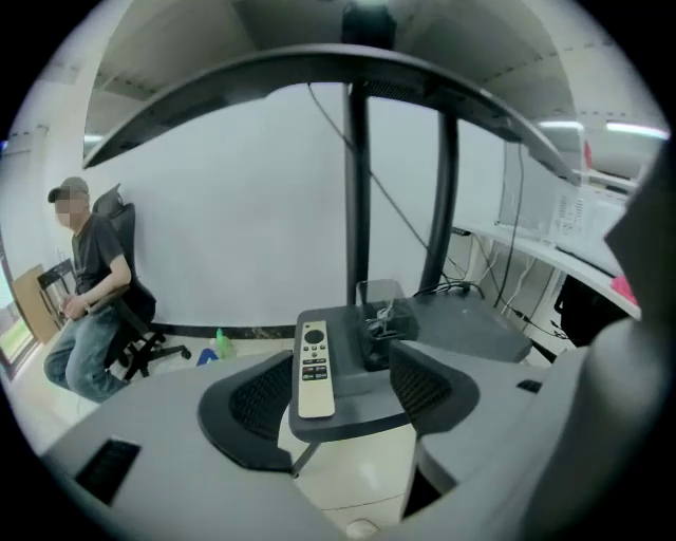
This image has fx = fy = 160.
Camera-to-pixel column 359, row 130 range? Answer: 21 centimeters.
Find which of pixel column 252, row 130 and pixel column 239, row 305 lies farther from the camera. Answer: Pixel column 239, row 305.
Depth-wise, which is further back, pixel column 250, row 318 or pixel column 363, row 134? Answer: Pixel column 250, row 318.
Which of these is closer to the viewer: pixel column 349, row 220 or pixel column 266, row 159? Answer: Pixel column 349, row 220.
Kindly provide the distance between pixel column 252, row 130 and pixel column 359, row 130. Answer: 60 centimeters.
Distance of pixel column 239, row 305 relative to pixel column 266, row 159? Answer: 79 centimeters.
